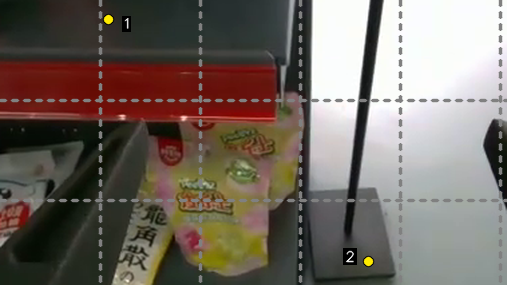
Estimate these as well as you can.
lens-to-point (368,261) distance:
112.9 cm
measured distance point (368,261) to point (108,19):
97.4 cm
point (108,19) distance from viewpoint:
34.2 cm
